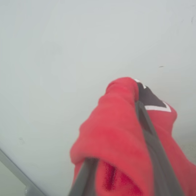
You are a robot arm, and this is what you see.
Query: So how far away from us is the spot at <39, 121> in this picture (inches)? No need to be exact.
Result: The camera is 25 inches from the spot at <39, 121>.
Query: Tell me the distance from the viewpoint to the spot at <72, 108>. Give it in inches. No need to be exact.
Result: The camera is 23 inches from the spot at <72, 108>.
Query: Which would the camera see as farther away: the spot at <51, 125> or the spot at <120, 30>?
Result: That's the spot at <51, 125>.
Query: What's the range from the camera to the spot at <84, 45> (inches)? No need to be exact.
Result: I'd say 19 inches.
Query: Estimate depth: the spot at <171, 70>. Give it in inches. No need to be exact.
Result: It's 18 inches away.
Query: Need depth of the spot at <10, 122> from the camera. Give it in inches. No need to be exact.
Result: The camera is 26 inches from the spot at <10, 122>.
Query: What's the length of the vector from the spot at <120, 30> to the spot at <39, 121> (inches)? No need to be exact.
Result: ~15 inches
